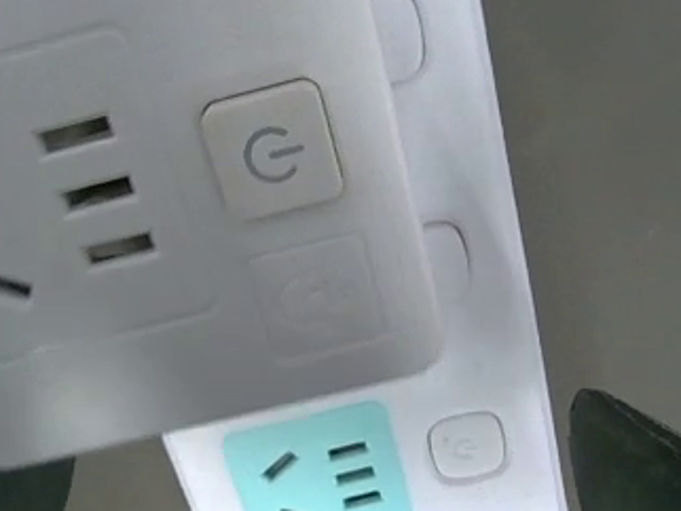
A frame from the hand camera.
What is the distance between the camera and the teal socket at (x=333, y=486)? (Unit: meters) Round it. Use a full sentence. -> The teal socket at (x=333, y=486) is at a depth of 0.17 m.
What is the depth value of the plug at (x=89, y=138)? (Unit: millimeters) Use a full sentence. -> Seen from the camera, the plug at (x=89, y=138) lies at a depth of 84 mm.
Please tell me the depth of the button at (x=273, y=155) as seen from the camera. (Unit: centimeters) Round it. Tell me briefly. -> The button at (x=273, y=155) sits 8 cm from the camera.
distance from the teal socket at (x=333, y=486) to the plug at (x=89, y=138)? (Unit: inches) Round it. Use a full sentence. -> The vector from the teal socket at (x=333, y=486) to the plug at (x=89, y=138) has a length of 4 in.
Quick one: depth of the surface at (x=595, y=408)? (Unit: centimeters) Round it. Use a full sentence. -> In camera coordinates, the surface at (x=595, y=408) has a depth of 14 cm.
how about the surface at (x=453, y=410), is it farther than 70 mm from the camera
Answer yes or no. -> yes
